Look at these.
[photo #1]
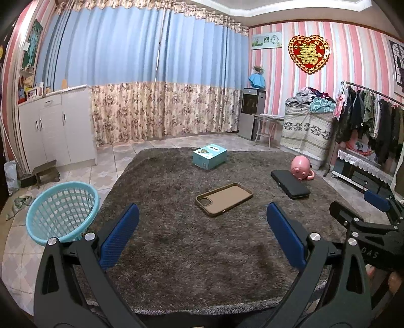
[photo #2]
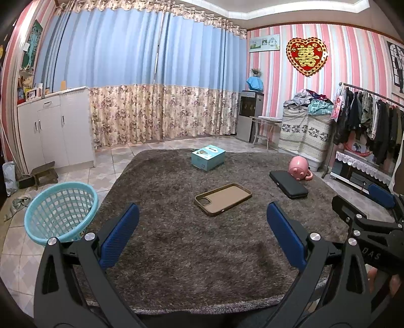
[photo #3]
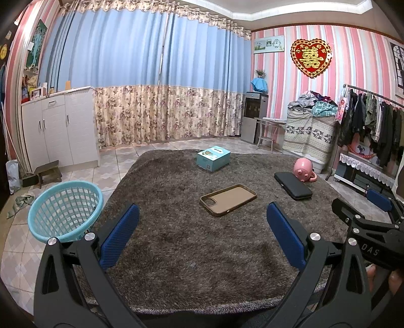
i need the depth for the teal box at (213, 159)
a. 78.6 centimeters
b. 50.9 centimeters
b.

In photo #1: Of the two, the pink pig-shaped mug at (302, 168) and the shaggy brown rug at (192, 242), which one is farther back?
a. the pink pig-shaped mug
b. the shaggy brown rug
a.

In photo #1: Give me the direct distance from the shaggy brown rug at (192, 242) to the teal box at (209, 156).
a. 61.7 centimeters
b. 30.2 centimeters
b.

